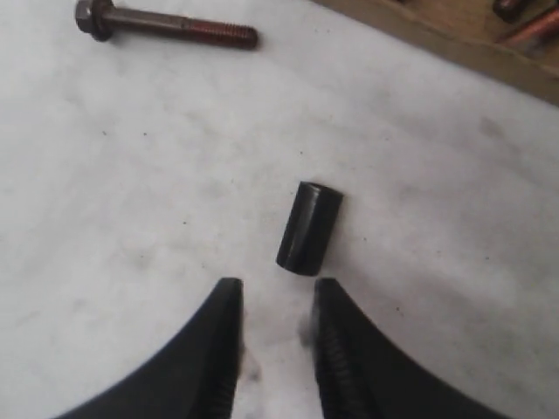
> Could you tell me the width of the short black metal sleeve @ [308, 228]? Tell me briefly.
About 1.7cm, judging by the image.
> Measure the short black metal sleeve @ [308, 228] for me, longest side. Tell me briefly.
Roughly 3.5cm at its longest.
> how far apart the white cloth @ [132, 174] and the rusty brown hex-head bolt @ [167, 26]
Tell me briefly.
Somewhere around 6.4cm.
